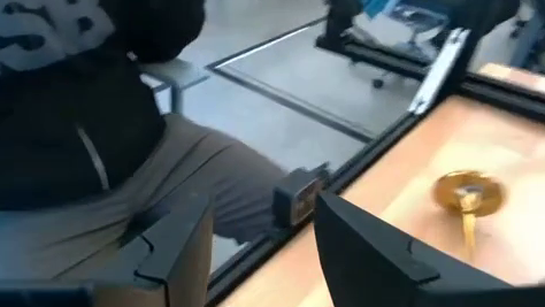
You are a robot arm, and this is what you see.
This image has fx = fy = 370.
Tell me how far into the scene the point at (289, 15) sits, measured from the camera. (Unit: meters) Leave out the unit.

3.337

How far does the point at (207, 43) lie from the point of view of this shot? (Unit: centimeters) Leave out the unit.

281.2

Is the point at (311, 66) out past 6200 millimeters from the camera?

No

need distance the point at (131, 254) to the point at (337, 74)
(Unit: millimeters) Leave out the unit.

2534

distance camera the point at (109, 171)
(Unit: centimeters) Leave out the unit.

57.0

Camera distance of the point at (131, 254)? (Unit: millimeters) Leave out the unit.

66

